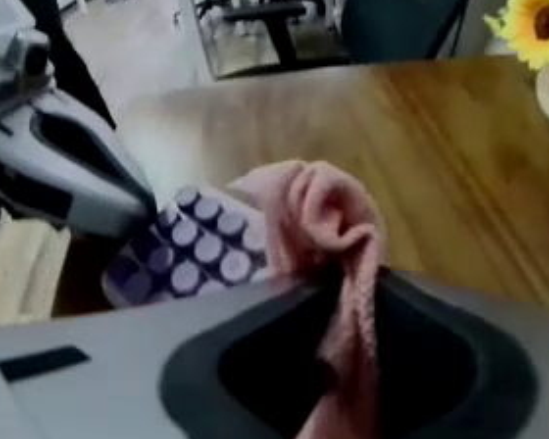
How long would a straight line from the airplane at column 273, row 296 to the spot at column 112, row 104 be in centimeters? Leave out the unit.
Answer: Can't see any airplane.
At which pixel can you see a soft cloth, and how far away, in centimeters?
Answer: column 299, row 208, 10.9 cm
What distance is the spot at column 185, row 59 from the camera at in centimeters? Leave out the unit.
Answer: 201.4
